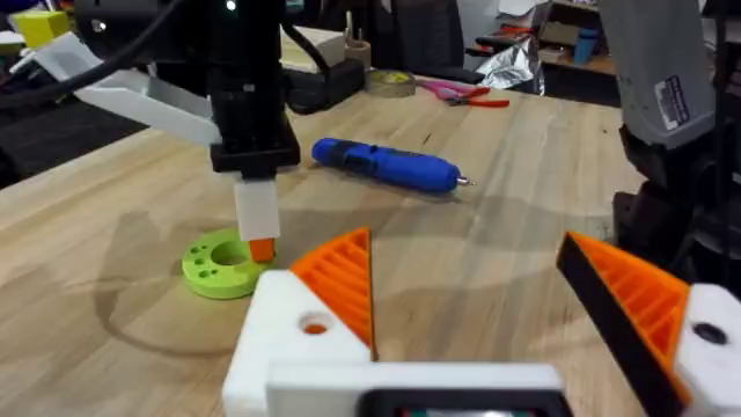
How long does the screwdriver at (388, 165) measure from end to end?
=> 21.9 centimetres
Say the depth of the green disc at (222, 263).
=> 42.0 centimetres
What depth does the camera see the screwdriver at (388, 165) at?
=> 54.2 centimetres
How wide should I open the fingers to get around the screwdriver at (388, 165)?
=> 4.5 centimetres
